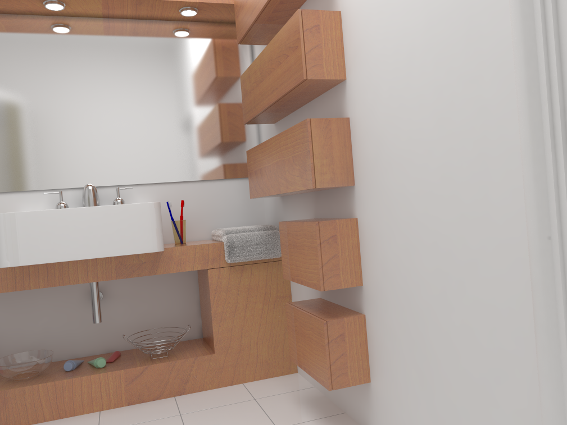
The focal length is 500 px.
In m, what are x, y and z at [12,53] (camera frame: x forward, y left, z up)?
(2.48, 1.35, 0.80)

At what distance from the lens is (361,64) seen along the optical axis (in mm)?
1670

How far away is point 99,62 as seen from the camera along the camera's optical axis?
2.61m

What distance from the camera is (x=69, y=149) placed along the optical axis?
2.56 m

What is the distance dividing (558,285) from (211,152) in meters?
2.12

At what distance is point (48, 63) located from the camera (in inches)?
99.8

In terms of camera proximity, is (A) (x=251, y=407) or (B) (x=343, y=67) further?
(A) (x=251, y=407)

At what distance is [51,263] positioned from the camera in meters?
2.21

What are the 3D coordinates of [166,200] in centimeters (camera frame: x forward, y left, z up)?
(272, 64, 6)

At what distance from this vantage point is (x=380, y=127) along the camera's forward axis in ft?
5.21

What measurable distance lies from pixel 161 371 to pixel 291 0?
1759 mm

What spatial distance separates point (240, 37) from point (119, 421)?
186 cm

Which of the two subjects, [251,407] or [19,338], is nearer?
[251,407]

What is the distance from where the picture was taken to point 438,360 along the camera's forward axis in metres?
1.39

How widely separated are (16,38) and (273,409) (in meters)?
2.18

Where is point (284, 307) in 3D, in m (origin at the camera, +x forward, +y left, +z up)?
(2.55, -0.01, -0.48)

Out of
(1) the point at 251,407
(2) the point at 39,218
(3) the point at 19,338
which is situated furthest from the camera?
(3) the point at 19,338

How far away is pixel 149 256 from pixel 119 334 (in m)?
0.58

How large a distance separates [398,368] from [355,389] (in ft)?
1.26

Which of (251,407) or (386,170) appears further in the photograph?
(251,407)

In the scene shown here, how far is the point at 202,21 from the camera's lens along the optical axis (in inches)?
109

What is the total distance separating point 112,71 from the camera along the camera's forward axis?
2.63 m

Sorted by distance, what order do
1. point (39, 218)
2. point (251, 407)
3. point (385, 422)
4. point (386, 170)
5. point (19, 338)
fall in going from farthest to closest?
point (19, 338), point (251, 407), point (39, 218), point (385, 422), point (386, 170)
